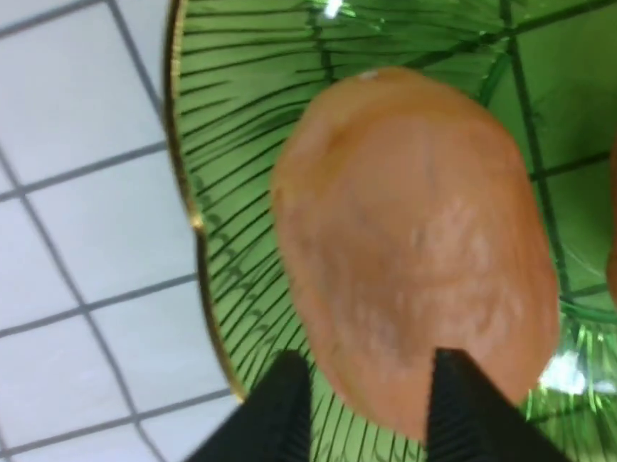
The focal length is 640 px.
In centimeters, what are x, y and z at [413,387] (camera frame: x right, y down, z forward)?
(2.0, 2.9, 11.8)

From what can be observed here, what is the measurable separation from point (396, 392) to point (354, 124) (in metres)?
0.050

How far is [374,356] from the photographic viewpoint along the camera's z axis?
116 millimetres

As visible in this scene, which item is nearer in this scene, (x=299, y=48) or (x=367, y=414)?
(x=367, y=414)

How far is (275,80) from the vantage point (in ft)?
0.483

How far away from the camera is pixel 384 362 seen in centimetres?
11.6

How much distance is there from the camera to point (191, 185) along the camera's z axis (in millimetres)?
140

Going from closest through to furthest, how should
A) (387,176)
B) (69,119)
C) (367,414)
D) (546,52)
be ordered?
(387,176) < (367,414) < (546,52) < (69,119)

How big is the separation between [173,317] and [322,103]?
3.75 inches

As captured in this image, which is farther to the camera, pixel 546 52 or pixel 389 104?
pixel 546 52

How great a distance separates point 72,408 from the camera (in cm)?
20.5

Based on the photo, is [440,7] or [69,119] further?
[69,119]

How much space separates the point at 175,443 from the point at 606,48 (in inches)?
6.61

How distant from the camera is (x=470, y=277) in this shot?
0.110 meters

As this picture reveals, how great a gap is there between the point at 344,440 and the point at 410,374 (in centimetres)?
6.7

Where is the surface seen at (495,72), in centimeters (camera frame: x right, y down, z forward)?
(4.5, -3.8, 15.2)

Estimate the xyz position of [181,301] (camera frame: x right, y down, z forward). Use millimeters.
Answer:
(-36, 20, 187)

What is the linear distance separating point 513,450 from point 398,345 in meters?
0.037

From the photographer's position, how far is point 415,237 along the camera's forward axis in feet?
0.351

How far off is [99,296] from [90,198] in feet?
0.097

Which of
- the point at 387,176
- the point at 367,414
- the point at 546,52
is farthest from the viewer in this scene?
the point at 546,52

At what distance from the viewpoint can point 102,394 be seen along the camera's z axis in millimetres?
202

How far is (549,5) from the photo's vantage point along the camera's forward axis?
144 mm
